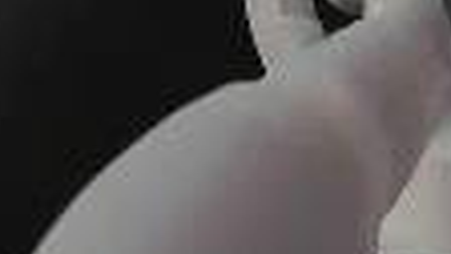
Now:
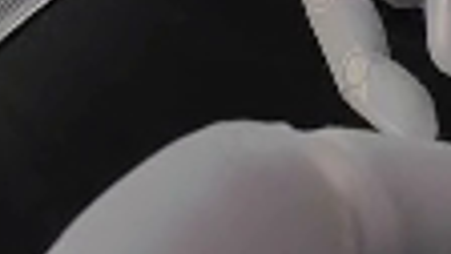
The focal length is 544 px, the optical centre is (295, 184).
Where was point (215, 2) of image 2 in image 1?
out of view
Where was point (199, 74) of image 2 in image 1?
out of view
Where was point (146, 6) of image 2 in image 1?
out of view
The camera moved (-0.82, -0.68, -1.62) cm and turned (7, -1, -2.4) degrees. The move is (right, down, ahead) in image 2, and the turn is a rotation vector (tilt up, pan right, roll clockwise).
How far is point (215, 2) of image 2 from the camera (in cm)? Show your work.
Same point in image 1: out of view, so can't triangulate
Estimated depth ~ 127.8 cm
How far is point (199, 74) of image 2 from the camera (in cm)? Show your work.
Same point in image 1: out of view, so can't triangulate
Estimated depth ~ 113.7 cm
